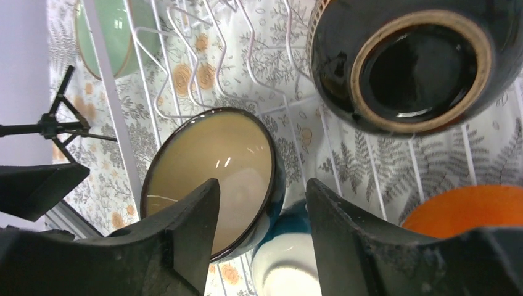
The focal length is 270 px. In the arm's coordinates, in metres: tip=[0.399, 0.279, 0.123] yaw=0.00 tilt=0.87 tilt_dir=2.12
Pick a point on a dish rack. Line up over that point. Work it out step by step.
Dish rack: at (180, 21)
Going straight down, the gripper lands at: (280, 175)
Gap right in the picture ≈ -0.190 m
Gap up in the picture ≈ 0.145 m
Picture right, in the arm's axes = (cos(yaw), sin(yaw)) = (cos(0.00), sin(0.00)) = (1.000, 0.000)
Picture up, in the arm's axes = (-sin(yaw), cos(yaw)) = (0.000, 1.000)
Move = gap right × picture right + gap up × picture up = -0.190 × (1.000, 0.000) + 0.145 × (0.000, 1.000) = (-0.190, 0.145) m
Target = tip + move = (0.399, 0.279) + (-0.190, 0.145) = (0.209, 0.424) m
Distance to move = √((-0.190)² + 0.145²) = 0.239 m
Lined up before the move (within 0.02 m)? 0.239 ≥ 0.02, so no
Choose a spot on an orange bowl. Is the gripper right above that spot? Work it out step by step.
Orange bowl: at (469, 208)
Going straight down, the gripper lands at: (280, 175)
Gap right in the picture ≈ 0.102 m
Gap up in the picture ≈ -0.017 m
Picture right, in the arm's axes = (cos(yaw), sin(yaw)) = (cos(0.00), sin(0.00)) = (1.000, 0.000)
Picture up, in the arm's axes = (-sin(yaw), cos(yaw)) = (0.000, 1.000)
Move = gap right × picture right + gap up × picture up = 0.102 × (1.000, 0.000) + (-0.017) × (0.000, 1.000) = (0.102, -0.017) m
Target = tip + move = (0.399, 0.279) + (0.102, -0.017) = (0.501, 0.262) m
Distance to move = √(0.102² + (-0.017)²) = 0.103 m
Lined up (within 0.02 m)? 0.103 ≥ 0.02, so no
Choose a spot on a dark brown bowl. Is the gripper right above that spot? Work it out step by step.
Dark brown bowl: at (220, 147)
Going straight down, the gripper lands at: (280, 175)
Gap right in the picture ≈ -0.068 m
Gap up in the picture ≈ 0.010 m
Picture right, in the arm's axes = (cos(yaw), sin(yaw)) = (cos(0.00), sin(0.00)) = (1.000, 0.000)
Picture up, in the arm's axes = (-sin(yaw), cos(yaw)) = (0.000, 1.000)
Move = gap right × picture right + gap up × picture up = -0.068 × (1.000, 0.000) + 0.010 × (0.000, 1.000) = (-0.068, 0.010) m
Target = tip + move = (0.399, 0.279) + (-0.068, 0.010) = (0.331, 0.289) m
Distance to move = √((-0.068)² + 0.010²) = 0.069 m
Lined up (within 0.02 m)? 0.069 ≥ 0.02, so no
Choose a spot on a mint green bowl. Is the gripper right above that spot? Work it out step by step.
Mint green bowl: at (118, 32)
Going straight down, the gripper lands at: (280, 175)
Gap right in the picture ≈ -0.272 m
Gap up in the picture ≈ 0.139 m
Picture right, in the arm's axes = (cos(yaw), sin(yaw)) = (cos(0.00), sin(0.00)) = (1.000, 0.000)
Picture up, in the arm's axes = (-sin(yaw), cos(yaw)) = (0.000, 1.000)
Move = gap right × picture right + gap up × picture up = -0.272 × (1.000, 0.000) + 0.139 × (0.000, 1.000) = (-0.272, 0.139) m
Target = tip + move = (0.399, 0.279) + (-0.272, 0.139) = (0.127, 0.418) m
Distance to move = √((-0.272)² + 0.139²) = 0.305 m
Lined up (within 0.02 m)? 0.305 ≥ 0.02, so no
